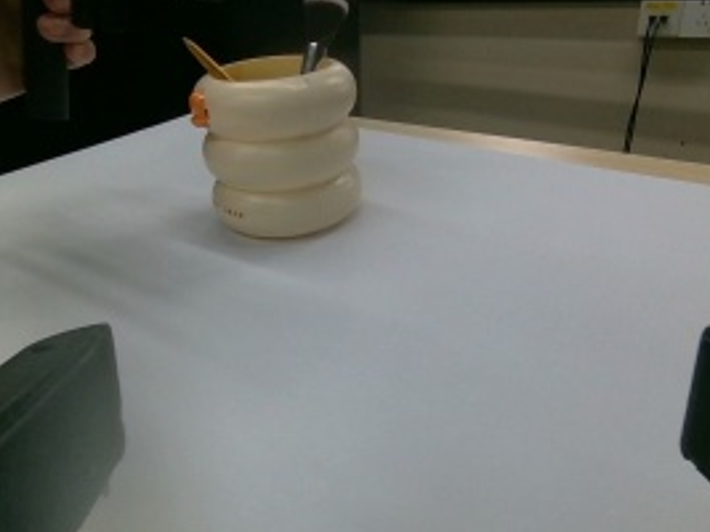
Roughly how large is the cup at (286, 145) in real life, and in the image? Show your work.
Physical size ~ 9.7 cm
Edges: (203, 150), (357, 142)
Size in pixels = sqrt((357 - 203)**2 + (150 - 142)**2) = 154 px
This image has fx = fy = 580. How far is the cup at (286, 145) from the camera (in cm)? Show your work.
Depth = focal length * physical size / size in pixels = 580 * 9.7 / 154 = 36.5 cm
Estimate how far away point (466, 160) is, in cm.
47.1
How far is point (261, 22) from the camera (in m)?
1.117
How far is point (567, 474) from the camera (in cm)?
19.9
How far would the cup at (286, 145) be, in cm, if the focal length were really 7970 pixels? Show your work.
Depth = focal length * physical size / size in pixels = 7970 * 9.7 / 154 = 502.0 cm
